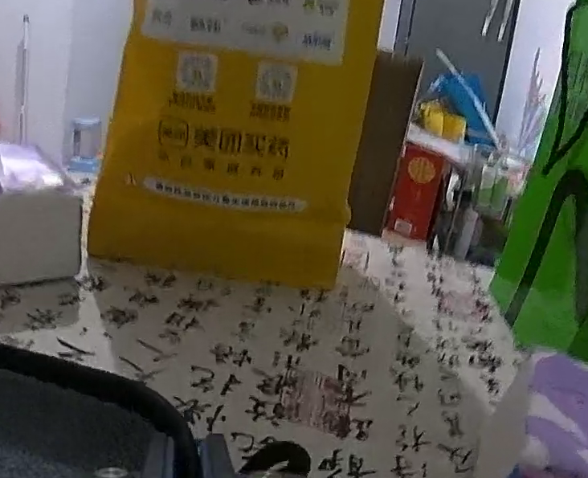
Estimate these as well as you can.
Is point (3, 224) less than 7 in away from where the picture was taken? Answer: nope
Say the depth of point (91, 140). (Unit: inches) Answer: about 110.8 in
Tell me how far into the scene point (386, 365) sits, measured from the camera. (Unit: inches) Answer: about 13.4 in
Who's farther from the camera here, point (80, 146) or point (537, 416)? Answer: point (80, 146)
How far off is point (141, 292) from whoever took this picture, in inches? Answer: about 14.4 in
